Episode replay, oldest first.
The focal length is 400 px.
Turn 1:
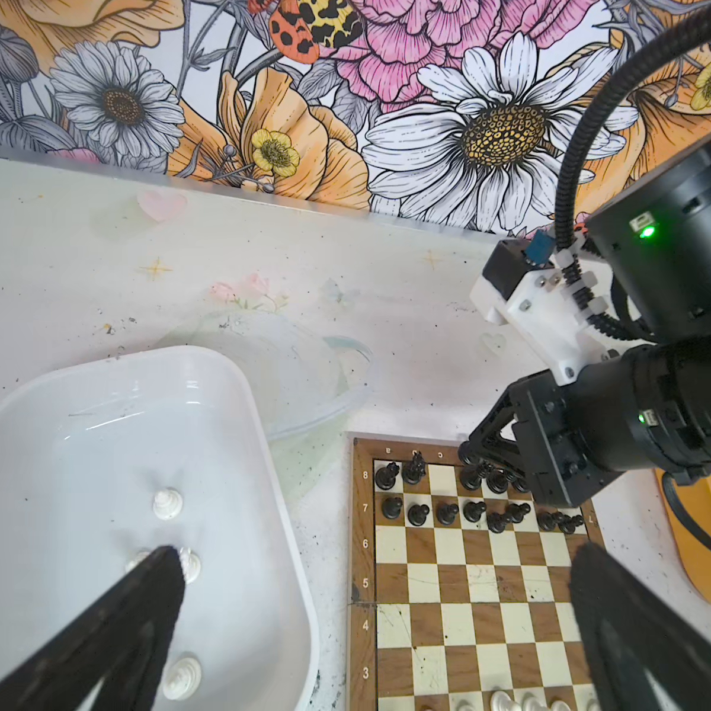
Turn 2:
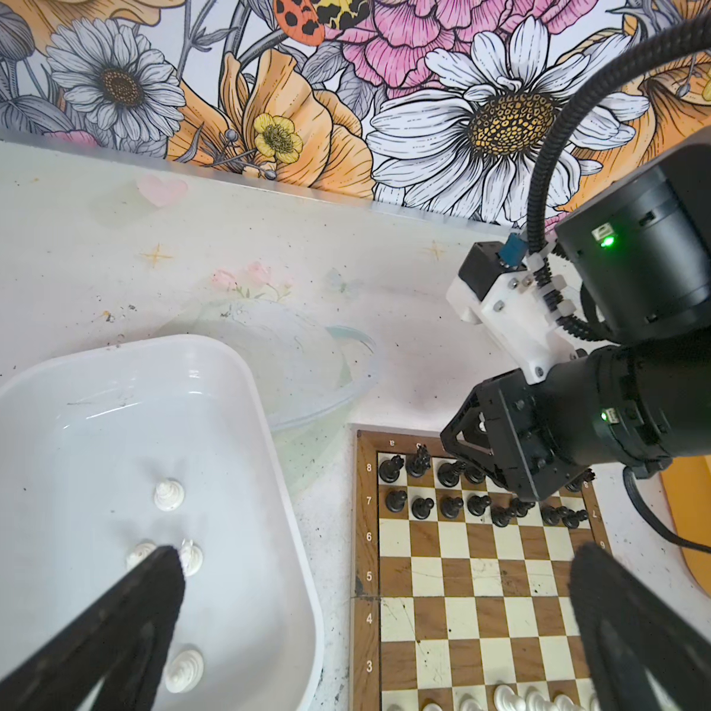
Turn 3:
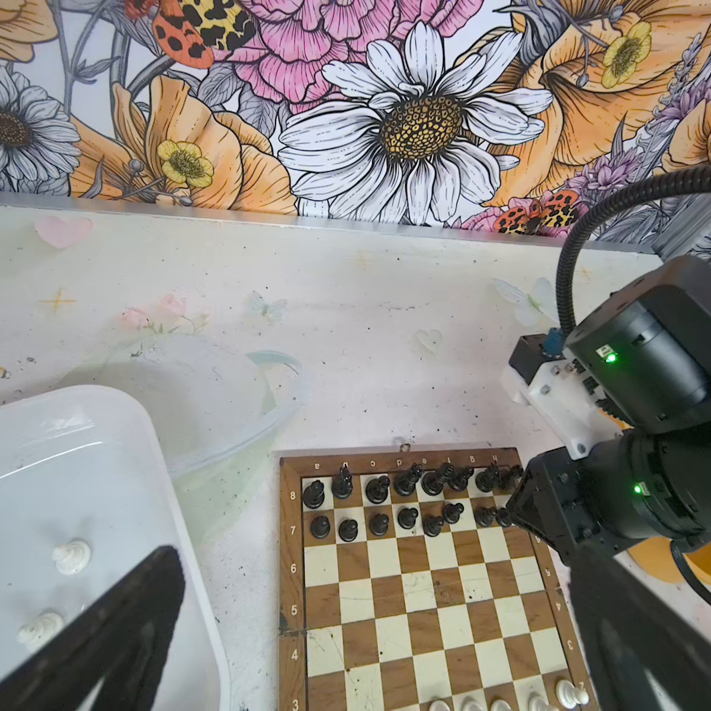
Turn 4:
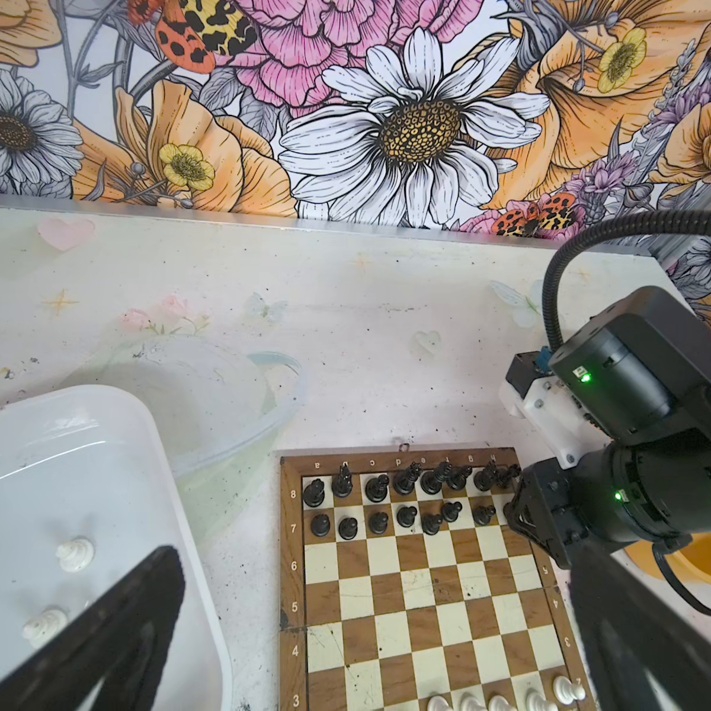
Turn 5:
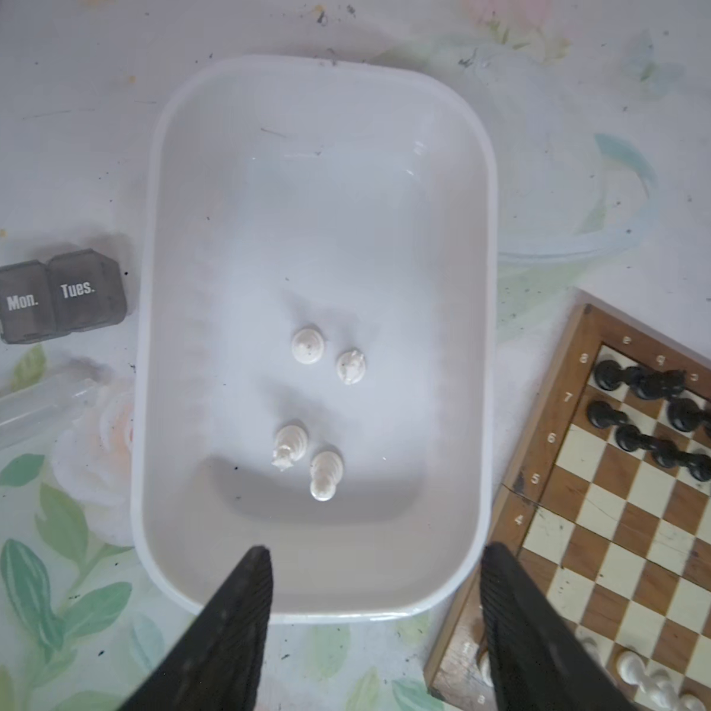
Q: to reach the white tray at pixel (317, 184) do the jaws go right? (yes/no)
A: no
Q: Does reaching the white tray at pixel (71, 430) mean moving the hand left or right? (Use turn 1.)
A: left
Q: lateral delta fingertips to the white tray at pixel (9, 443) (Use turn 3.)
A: 263 mm left
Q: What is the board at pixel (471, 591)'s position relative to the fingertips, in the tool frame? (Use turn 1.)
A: 76 mm right, 221 mm down and 140 mm forward
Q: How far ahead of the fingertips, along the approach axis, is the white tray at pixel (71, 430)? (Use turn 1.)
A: about 187 mm
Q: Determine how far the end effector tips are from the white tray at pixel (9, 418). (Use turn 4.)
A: about 315 mm
